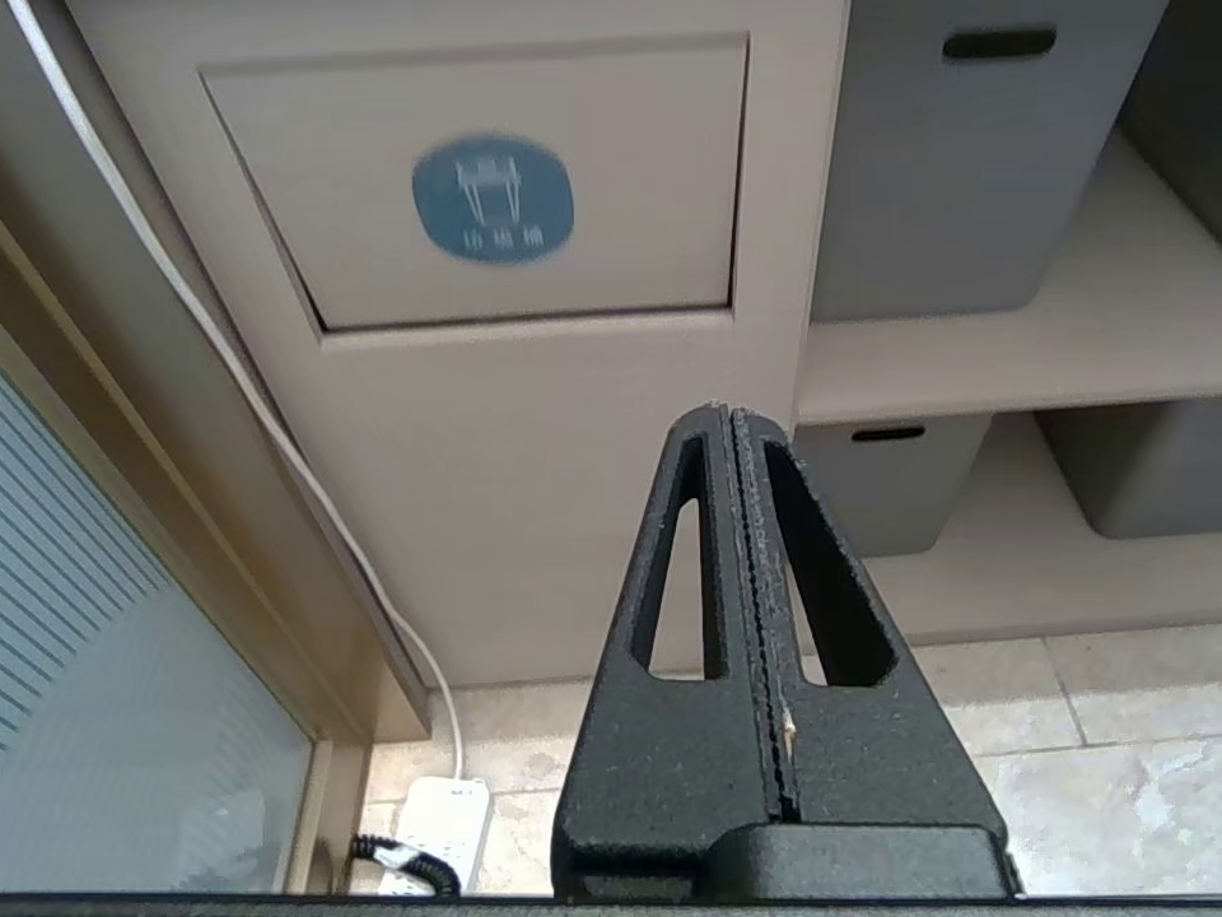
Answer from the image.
(1) How wide must the gripper open to fit around the blue sticker at pixel (494, 201)?
Solution: About 9.8 cm
